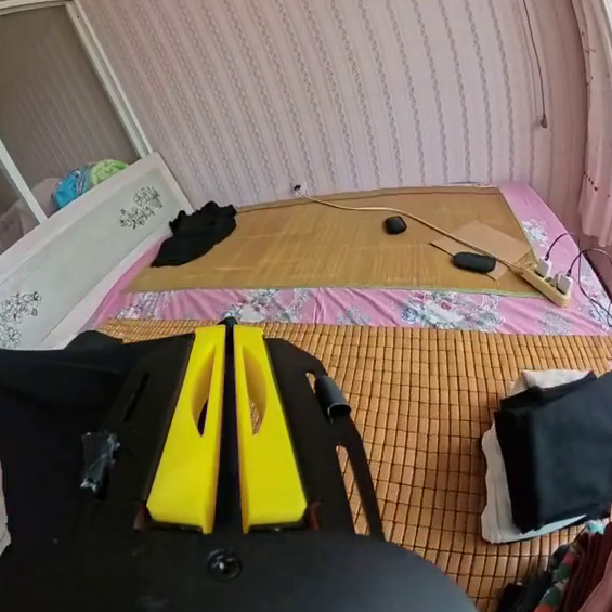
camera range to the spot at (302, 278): 47.3 in
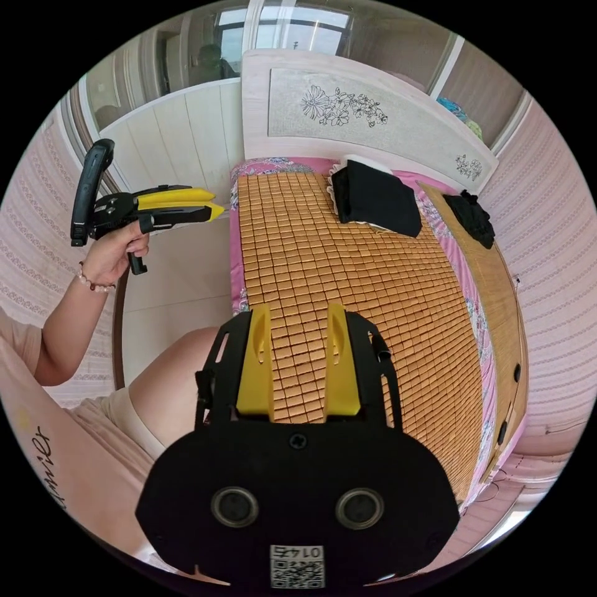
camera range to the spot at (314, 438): 1.8 in
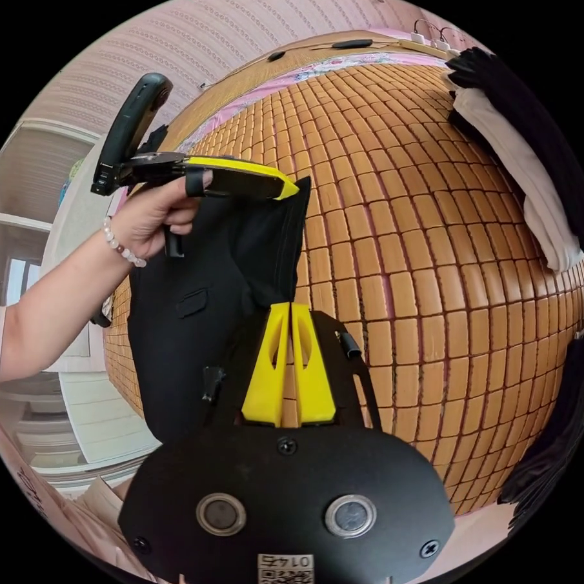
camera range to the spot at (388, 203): 6.4 in
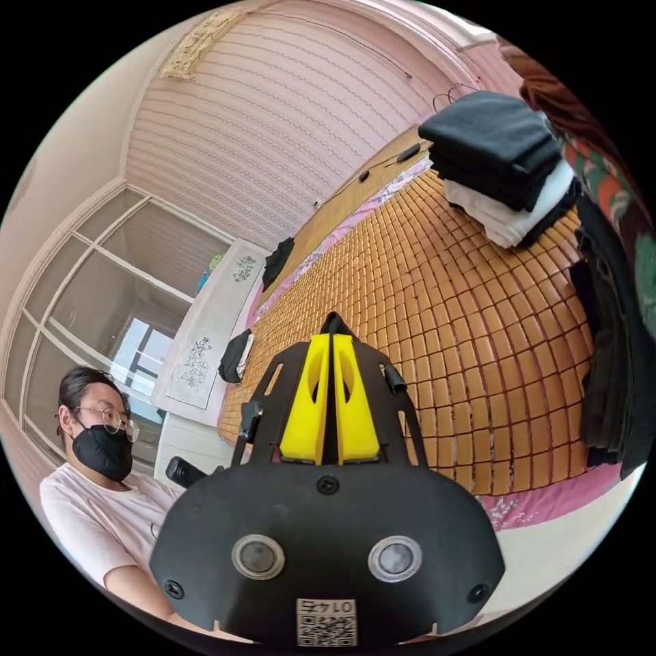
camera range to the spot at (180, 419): 47.0 in
